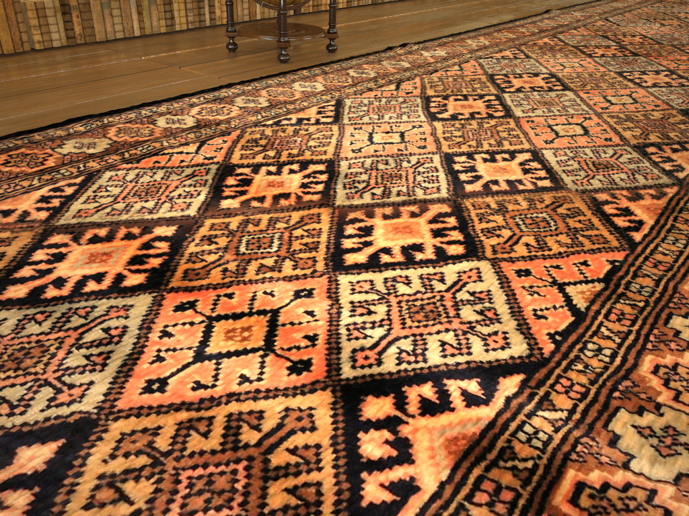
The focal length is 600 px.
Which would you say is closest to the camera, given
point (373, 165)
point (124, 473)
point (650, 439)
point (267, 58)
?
point (124, 473)

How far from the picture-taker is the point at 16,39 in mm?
5991

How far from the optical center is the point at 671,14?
10.4 m

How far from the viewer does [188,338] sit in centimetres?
215

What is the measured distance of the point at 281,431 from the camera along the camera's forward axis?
1794 mm

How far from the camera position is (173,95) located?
4.99m

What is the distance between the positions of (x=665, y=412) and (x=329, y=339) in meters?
1.14

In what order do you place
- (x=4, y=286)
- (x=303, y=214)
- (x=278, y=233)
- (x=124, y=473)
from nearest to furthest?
(x=124, y=473), (x=4, y=286), (x=278, y=233), (x=303, y=214)

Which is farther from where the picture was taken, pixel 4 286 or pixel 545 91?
pixel 545 91

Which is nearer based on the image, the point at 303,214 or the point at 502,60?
the point at 303,214

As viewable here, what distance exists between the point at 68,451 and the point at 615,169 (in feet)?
11.2

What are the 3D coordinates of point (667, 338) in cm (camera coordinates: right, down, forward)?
(122, 26, 224)

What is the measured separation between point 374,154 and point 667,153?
2.03 meters

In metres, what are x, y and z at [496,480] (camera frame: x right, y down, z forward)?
(0.42, 0.59, 1.66)

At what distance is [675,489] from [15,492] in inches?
70.3

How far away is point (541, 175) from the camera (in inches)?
144

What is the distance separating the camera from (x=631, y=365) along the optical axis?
2.12 metres

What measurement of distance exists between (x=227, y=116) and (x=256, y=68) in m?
1.73

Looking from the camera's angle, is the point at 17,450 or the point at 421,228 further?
the point at 421,228

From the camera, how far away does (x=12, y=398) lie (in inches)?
73.7

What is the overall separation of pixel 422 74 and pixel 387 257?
3.71 metres

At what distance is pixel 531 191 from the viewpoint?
3.44 m

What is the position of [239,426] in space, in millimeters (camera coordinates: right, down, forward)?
(-316, 473, 1802)
